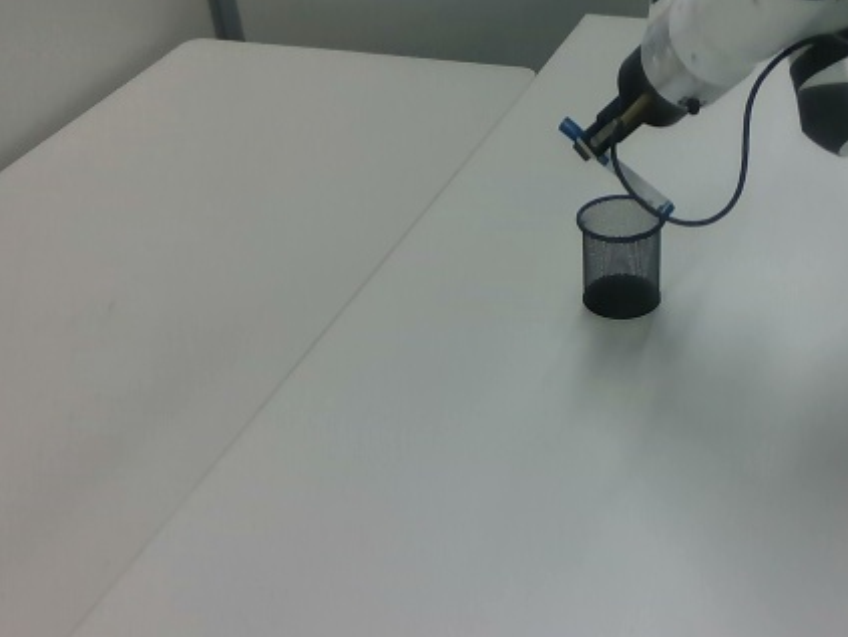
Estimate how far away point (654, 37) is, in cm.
102.9
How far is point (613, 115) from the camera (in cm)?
111.0
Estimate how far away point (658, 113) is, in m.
1.080
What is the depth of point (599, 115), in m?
1.152
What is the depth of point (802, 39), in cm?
98.8
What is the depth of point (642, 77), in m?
1.061
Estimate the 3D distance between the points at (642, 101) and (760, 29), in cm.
16.3
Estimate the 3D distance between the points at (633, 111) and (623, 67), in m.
0.040
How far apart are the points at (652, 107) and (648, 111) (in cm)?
0.8
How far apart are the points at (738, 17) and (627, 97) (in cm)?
17.0
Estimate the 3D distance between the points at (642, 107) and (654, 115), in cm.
1.3
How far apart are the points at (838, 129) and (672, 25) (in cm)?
16.0
